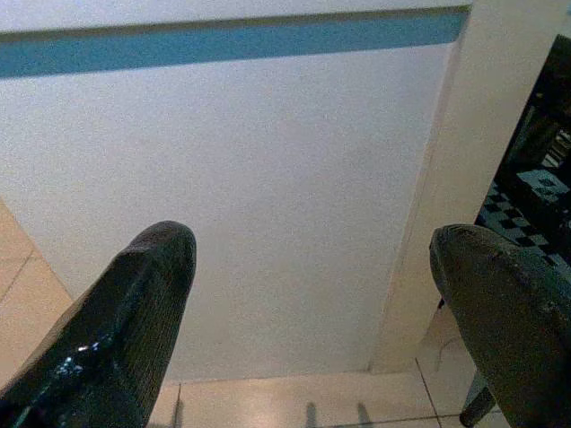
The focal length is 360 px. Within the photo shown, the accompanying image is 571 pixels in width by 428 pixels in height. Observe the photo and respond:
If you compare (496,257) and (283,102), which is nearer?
(496,257)

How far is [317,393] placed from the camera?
32.12 inches

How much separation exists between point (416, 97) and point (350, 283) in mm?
345

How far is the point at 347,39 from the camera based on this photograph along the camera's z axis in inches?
14.34

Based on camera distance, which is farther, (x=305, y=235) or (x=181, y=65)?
(x=305, y=235)

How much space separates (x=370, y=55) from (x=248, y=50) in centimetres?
12.8

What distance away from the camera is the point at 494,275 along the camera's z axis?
2.98 inches

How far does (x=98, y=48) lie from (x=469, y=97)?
1.322ft

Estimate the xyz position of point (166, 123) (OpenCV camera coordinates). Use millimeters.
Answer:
(-136, -104, 412)

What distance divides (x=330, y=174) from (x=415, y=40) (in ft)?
0.597

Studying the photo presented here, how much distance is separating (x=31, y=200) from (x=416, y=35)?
50.5 cm

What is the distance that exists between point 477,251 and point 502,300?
0.043ft

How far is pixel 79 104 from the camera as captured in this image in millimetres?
391

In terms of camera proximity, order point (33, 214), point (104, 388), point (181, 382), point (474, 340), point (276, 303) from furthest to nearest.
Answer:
point (181, 382) > point (276, 303) > point (33, 214) > point (474, 340) > point (104, 388)

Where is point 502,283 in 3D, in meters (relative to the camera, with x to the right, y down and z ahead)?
(0.044, 0.014, 0.073)

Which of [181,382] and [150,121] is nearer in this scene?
[150,121]

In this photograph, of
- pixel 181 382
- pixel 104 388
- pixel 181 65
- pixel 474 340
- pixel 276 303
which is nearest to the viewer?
pixel 104 388

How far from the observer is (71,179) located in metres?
0.455

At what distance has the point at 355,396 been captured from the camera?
0.811m

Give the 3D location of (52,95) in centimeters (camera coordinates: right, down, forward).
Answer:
(-24.8, -12.6, 38.2)

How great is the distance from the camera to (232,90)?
15.41 inches

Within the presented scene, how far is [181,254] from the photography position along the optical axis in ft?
0.296

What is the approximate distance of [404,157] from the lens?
470mm
